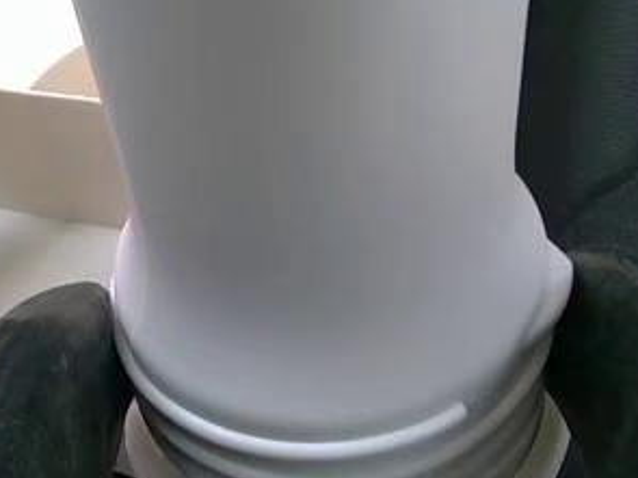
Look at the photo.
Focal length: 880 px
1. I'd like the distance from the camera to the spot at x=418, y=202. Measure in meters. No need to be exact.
I'd estimate 0.07 meters.
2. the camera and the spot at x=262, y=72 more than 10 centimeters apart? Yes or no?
no
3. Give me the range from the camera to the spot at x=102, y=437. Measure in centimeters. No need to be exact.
Looks like 8 centimeters.
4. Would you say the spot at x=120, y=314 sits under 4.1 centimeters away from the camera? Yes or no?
no
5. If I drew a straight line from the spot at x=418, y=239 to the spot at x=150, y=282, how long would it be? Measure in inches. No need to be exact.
Close to 1 inch.
